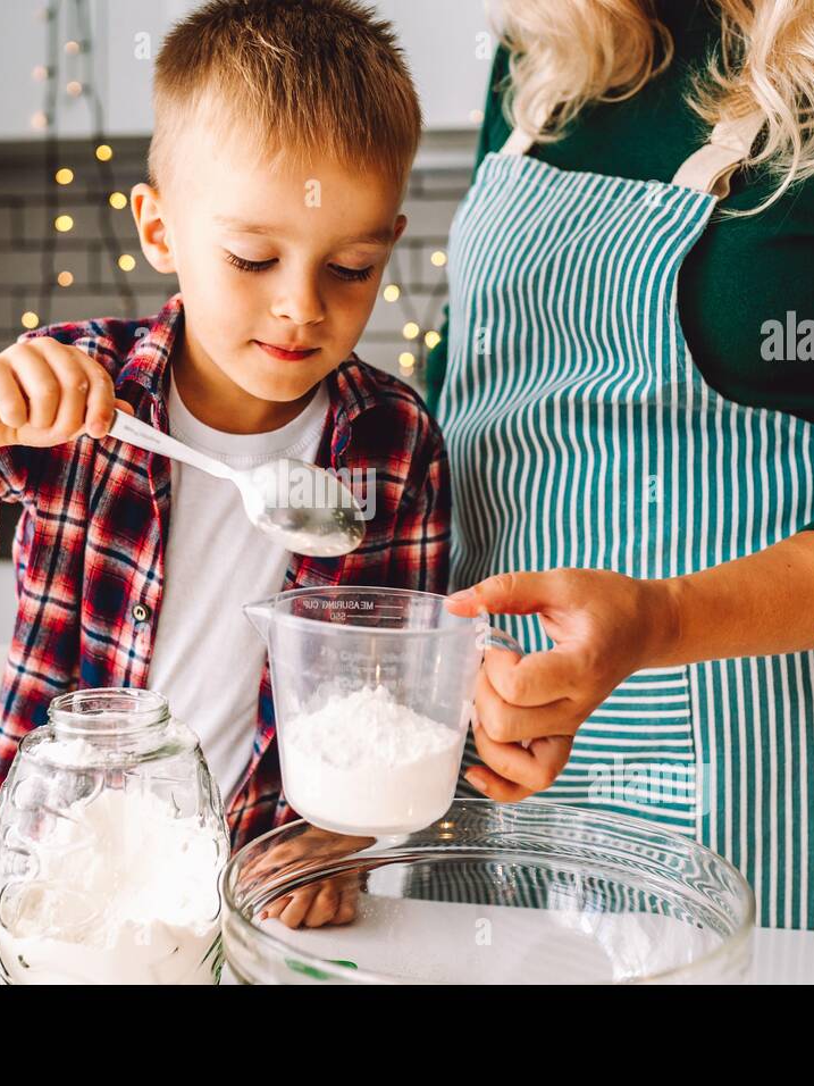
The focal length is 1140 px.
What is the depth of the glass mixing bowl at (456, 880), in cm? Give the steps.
Endpoints: (221, 890), (752, 890)
Real size ≈ 29.7 cm
Size in pixels = 752 − 221 = 531 px
Depth = focal length × real size / size in pixels = 1140 × 29.7 / 531 = 63.8 cm
